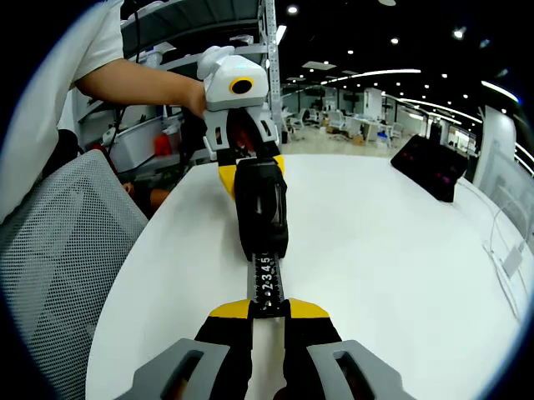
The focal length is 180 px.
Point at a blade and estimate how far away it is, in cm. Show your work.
Pixel: (265, 264)
Endpoints: (254, 286), (281, 284)
Span in the image = sqrt((281 - 254)^2 + (286 - 284)^2) = 27 px
Real span: about 2.1 cm
Depth = focal length * real span / span in the image = 180 * 2.1 / 27 = 14.0 cm
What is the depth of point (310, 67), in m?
3.89
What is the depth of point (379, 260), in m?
0.16
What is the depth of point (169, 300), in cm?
13.2
